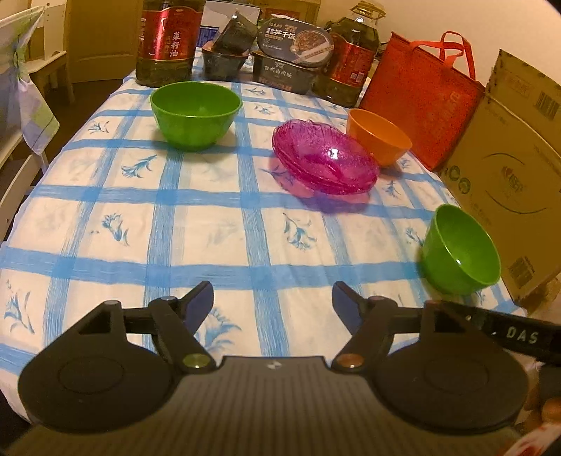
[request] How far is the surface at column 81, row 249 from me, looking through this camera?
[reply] about 24.0cm
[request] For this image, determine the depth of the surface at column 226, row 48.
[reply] about 57.4cm
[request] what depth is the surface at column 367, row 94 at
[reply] about 73.1cm
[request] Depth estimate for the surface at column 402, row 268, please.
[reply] about 34.7cm
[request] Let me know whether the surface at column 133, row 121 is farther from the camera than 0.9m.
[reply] no
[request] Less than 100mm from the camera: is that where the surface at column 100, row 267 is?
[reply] no
